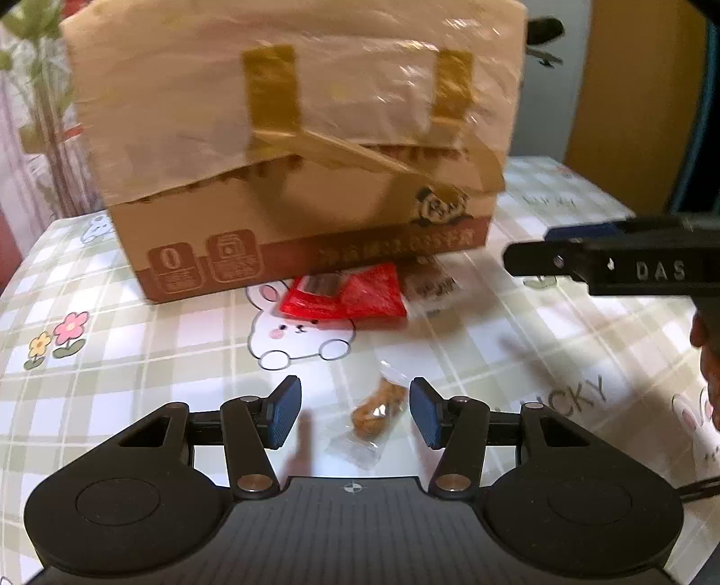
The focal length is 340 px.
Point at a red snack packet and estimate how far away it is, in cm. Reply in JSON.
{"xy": [361, 293], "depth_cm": 22.6}
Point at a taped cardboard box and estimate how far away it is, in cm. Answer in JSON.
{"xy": [286, 139], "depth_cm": 17.5}
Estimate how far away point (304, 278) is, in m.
0.253
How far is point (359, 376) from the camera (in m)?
0.194
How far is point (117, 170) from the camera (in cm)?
15.4
